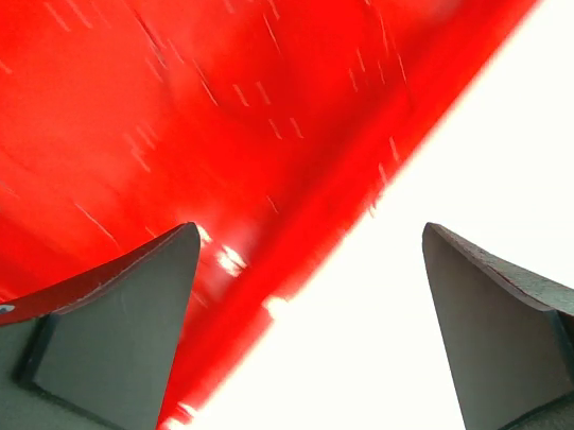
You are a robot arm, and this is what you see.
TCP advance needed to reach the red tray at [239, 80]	14.6 cm
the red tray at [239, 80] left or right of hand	left
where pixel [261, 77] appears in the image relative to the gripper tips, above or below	above
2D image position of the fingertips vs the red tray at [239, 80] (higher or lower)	lower
